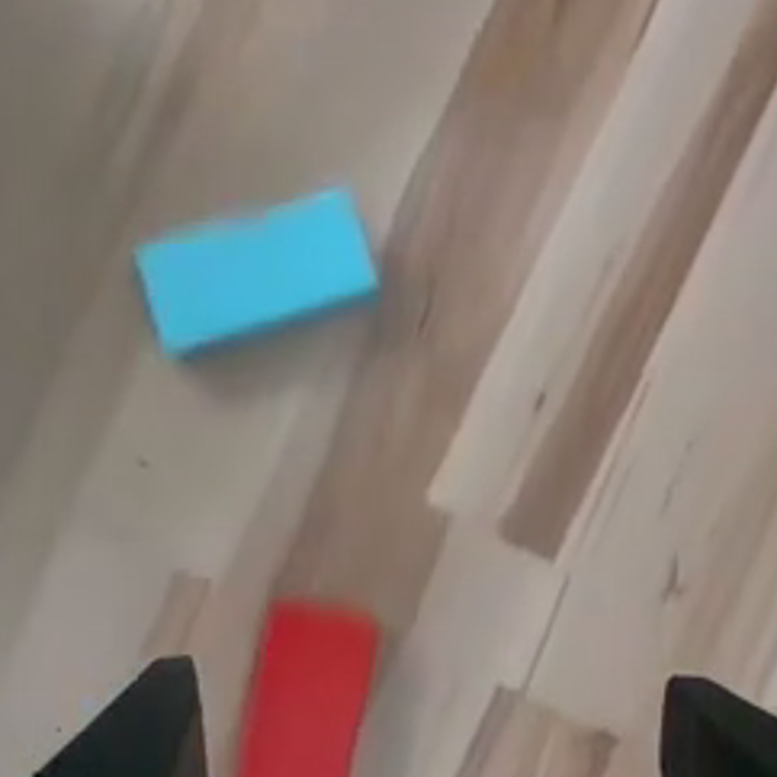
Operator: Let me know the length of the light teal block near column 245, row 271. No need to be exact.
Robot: Roughly 6cm.
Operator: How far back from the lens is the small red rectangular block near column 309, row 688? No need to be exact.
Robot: Maybe 29cm.
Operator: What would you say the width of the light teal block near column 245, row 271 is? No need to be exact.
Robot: It's about 3cm across.
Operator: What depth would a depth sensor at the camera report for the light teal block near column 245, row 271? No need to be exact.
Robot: It's roughly 28cm from the lens.
